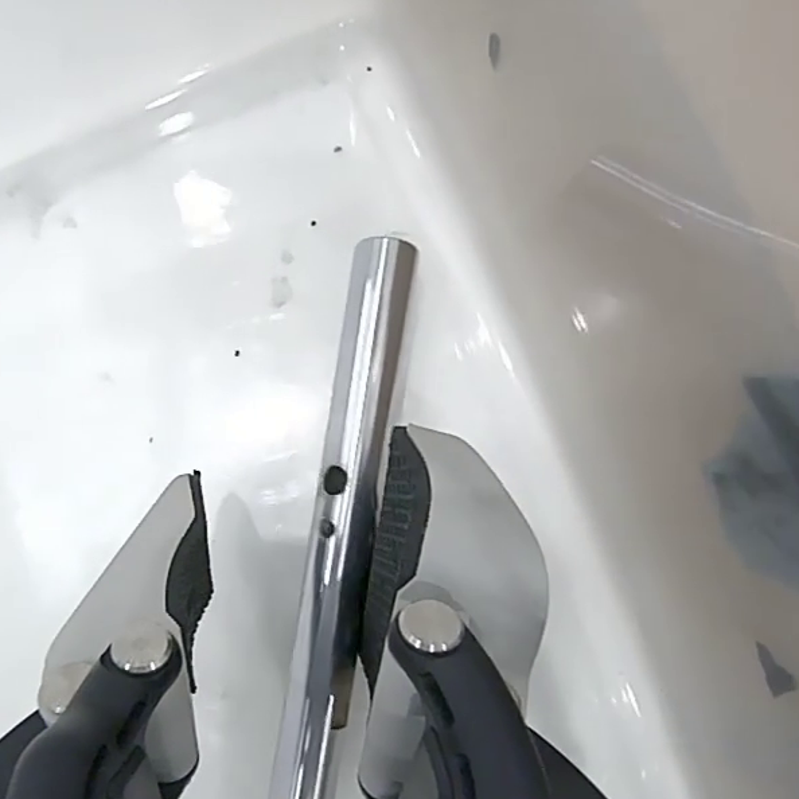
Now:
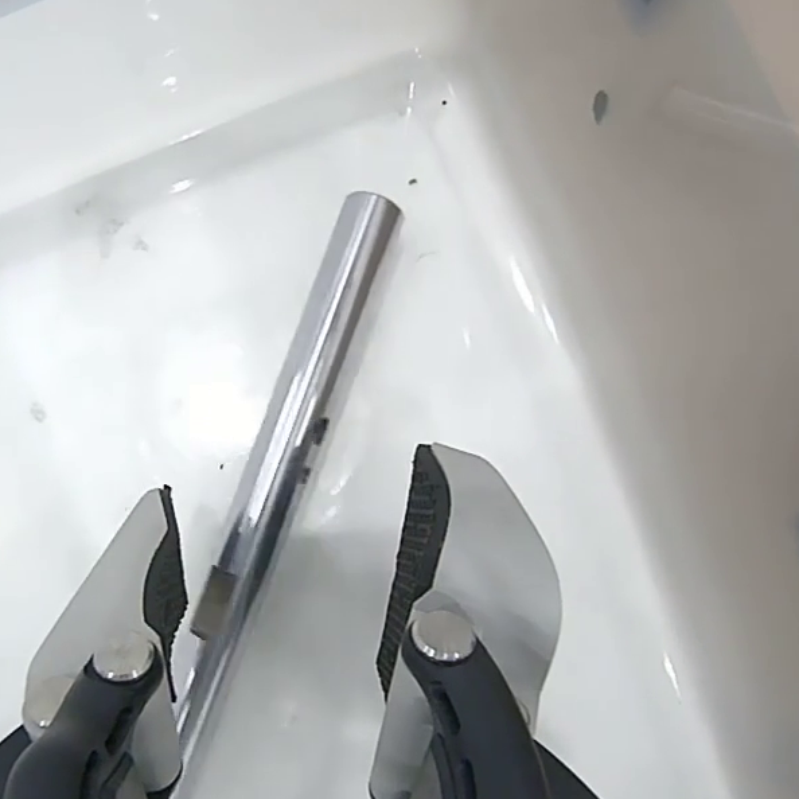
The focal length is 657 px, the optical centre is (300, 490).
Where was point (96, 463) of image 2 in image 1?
[28, 442]
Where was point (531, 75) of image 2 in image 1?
[441, 31]
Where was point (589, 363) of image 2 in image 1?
[520, 326]
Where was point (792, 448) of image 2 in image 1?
[692, 387]
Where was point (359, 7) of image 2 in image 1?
out of view
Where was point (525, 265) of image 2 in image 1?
[453, 229]
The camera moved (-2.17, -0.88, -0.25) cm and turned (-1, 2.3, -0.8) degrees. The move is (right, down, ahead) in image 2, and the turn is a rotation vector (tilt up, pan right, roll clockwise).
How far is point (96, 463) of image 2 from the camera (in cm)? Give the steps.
Same point in image 1: (28, 442)
Lens distortion: small
With the camera's turn undone = (28, 442) rotated by (1, -2.3, 0.8) degrees = (-3, 425)
Shift in x = -3 - 96 = -99 px
Pixels from centre = -3 - 300 = -303 px
Depth = (focal length · move right - pixels from centre · move ahead) / shift = (657 · (-2.17) - (-303) · (-0.25)) / (-99) = (-1425.69 - 75.75) / (-99) = -1501.44 / (-99) = 15.2 cm
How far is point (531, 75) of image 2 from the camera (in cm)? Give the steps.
Same point in image 1: (441, 31)
Lens distortion: too large to triangulate
Depth ≈ 12.3 cm
